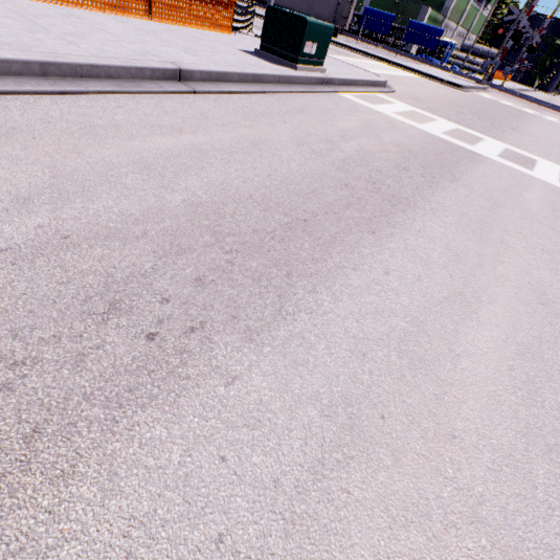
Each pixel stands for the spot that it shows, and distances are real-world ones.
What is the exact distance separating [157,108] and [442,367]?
186 inches

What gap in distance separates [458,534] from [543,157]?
11.5m

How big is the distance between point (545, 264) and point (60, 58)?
6549mm

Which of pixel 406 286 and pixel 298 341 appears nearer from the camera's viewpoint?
pixel 298 341

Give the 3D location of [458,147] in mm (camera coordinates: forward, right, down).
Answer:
(7836, 4116, -3068)

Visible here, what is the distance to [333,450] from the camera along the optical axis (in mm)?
1620

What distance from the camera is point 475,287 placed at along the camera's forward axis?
3154 millimetres

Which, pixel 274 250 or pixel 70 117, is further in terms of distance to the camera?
pixel 70 117

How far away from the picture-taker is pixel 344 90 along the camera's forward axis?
9507 millimetres

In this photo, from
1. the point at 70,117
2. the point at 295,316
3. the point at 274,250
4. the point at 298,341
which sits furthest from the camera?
the point at 70,117

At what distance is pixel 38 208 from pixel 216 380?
187cm

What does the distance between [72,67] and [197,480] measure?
5335 mm

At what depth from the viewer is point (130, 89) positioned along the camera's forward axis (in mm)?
4764

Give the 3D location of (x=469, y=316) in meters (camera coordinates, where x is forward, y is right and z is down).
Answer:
(2.77, 1.53, 0.30)

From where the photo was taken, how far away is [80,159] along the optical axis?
10.0 ft

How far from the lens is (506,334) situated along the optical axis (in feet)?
8.90

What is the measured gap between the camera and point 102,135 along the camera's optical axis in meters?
3.54

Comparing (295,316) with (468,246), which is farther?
(468,246)

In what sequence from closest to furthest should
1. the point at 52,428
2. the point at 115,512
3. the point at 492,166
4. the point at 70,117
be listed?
the point at 115,512 < the point at 52,428 < the point at 70,117 < the point at 492,166

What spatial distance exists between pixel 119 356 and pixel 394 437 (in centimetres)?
147

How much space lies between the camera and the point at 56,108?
3.77 m

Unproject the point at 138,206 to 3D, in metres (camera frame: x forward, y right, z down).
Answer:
(2.73, -1.17, -0.60)

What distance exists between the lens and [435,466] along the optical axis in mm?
1702
